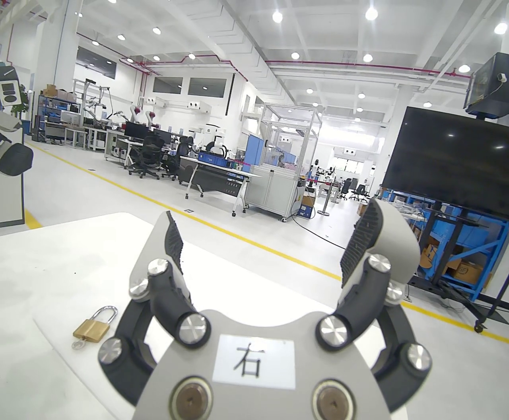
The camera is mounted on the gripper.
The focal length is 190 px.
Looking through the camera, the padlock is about 0.305 m away.
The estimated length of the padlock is 0.073 m.
